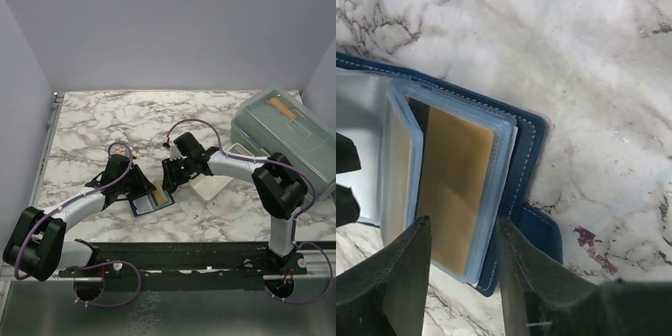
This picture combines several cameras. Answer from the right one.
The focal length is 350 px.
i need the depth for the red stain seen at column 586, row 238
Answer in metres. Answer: 0.154 metres
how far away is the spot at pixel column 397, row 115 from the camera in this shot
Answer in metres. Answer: 0.150 metres
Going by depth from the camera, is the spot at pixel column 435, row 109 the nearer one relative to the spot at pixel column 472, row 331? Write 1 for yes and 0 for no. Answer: 1
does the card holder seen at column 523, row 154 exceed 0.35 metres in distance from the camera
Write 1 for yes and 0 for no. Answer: 0
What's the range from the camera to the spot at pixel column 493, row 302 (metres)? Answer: 0.194 metres
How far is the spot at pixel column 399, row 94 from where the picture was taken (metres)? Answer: 0.159 metres
